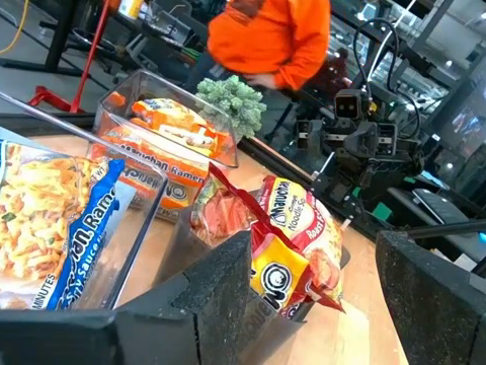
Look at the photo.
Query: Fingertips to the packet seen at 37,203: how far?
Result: 142 mm
